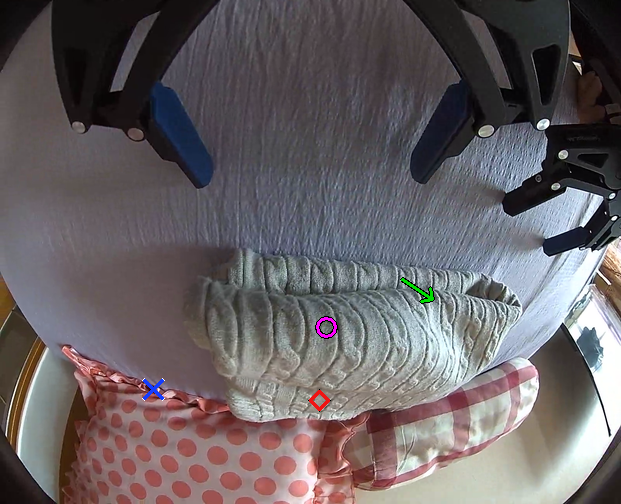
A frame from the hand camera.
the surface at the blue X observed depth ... 0.26 m
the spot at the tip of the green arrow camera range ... 0.13 m
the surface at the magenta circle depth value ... 0.09 m
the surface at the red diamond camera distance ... 0.15 m
